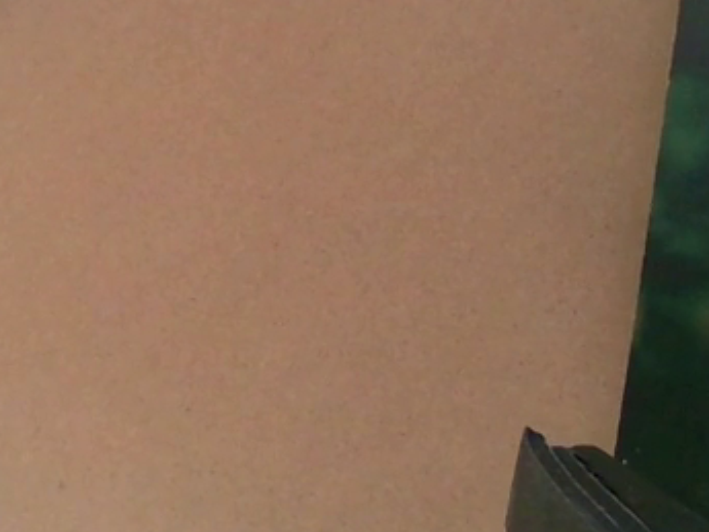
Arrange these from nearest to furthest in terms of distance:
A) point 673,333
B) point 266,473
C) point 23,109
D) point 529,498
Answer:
point 529,498 → point 673,333 → point 266,473 → point 23,109

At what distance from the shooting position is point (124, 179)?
27.2 cm

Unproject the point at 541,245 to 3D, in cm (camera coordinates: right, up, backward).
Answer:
(4.5, 0.5, -22.8)

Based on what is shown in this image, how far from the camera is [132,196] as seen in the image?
0.883 feet

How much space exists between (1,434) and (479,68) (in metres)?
0.177

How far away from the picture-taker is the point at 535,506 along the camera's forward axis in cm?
10.3

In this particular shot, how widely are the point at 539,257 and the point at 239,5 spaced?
0.125 metres

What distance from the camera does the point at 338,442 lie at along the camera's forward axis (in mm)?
230

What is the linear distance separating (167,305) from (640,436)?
12.8 cm

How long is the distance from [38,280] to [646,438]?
0.179 metres

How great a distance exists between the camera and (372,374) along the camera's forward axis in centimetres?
23.2

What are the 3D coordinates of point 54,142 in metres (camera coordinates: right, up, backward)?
(-0.101, 0.041, -0.284)

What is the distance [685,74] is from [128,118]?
0.528 ft

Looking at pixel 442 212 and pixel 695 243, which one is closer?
pixel 695 243

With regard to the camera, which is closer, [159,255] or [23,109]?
[159,255]

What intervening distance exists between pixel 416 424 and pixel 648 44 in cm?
11.2

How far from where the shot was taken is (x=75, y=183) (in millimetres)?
277

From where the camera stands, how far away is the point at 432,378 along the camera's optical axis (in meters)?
0.227

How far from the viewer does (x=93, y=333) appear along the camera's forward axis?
260 millimetres

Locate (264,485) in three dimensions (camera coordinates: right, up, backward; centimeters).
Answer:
(-2.4, -5.7, -23.3)

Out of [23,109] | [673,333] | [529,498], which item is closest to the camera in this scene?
[529,498]

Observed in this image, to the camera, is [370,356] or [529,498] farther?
[370,356]

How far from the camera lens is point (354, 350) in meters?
0.235
